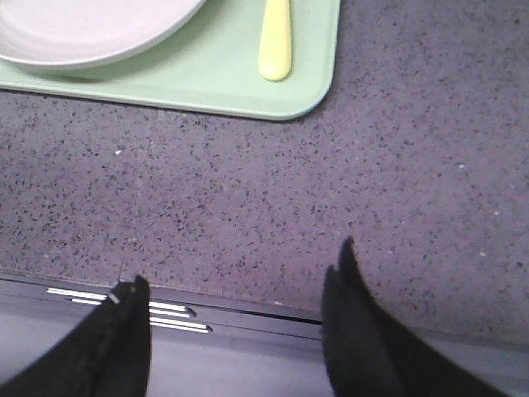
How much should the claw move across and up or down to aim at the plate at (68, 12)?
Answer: 4.6 in to the left and 2.4 in up
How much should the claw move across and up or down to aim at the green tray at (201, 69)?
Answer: 0.7 in to the left and 1.0 in up
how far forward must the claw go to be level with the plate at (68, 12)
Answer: approx. 11.1 in
